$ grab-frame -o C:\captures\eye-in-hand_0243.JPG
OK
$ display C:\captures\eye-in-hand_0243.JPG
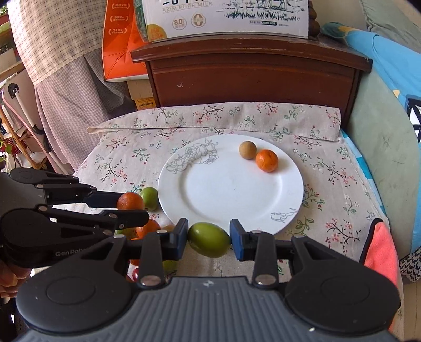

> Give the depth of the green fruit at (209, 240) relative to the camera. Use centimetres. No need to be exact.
approx. 13 cm
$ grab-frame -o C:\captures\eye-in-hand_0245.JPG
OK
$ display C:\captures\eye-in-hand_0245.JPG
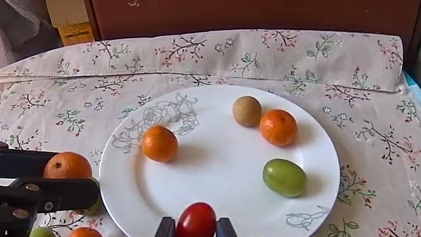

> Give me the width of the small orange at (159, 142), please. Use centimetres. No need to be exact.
approx. 3 cm
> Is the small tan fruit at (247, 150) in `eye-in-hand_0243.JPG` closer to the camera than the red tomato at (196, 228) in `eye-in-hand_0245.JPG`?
no
